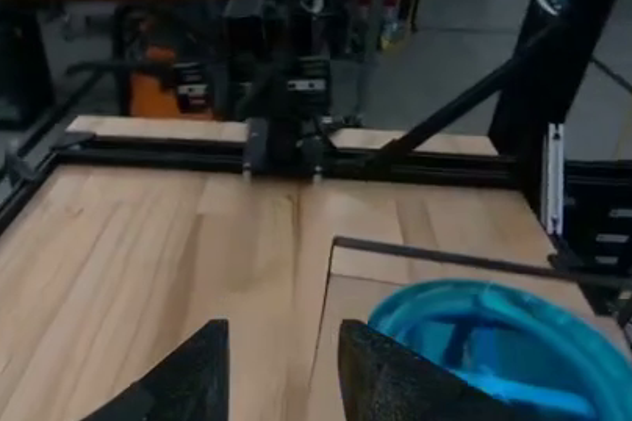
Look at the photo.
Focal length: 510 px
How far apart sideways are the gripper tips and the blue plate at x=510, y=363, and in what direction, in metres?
0.155 metres to the right
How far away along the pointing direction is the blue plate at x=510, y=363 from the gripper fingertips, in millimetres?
~179 millimetres
